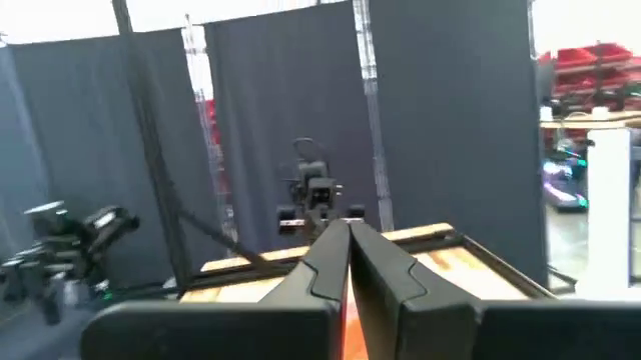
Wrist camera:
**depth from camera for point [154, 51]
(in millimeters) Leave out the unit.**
1480

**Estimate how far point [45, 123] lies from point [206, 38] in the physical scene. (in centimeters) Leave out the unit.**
79.8

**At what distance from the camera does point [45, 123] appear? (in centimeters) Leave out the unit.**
141.7

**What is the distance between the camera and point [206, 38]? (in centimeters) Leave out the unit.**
147.2

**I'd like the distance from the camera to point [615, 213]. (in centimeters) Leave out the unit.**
174.2

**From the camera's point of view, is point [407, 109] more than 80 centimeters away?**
yes

